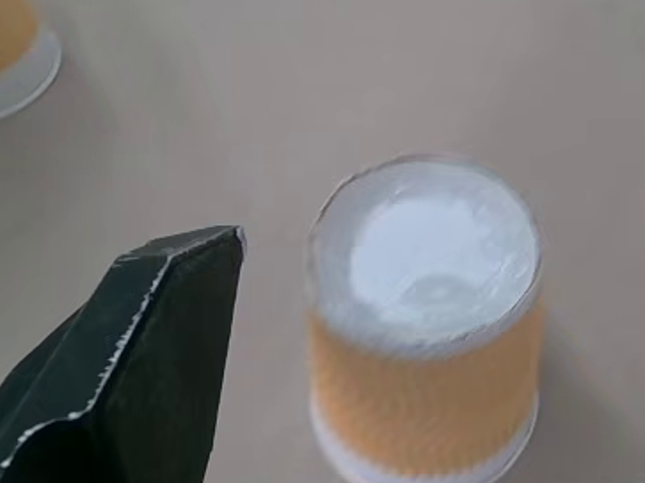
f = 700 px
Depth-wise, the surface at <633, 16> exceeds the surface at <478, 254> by 158 mm.
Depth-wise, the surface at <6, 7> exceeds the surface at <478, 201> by 134 mm.
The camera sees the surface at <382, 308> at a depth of 153 mm.
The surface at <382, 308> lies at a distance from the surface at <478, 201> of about 35 mm.
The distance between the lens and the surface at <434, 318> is 149 mm.
